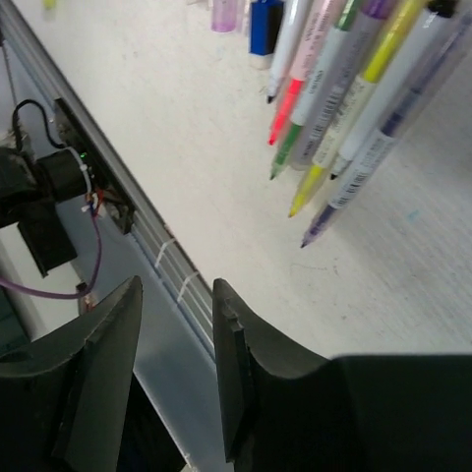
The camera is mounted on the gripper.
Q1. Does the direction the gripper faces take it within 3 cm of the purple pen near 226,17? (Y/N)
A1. N.

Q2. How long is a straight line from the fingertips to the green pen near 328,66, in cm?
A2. 11.5 cm.

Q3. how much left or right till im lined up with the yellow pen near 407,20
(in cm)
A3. Right by 8.3 cm.

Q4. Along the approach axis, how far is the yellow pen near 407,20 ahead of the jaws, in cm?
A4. 6.7 cm.

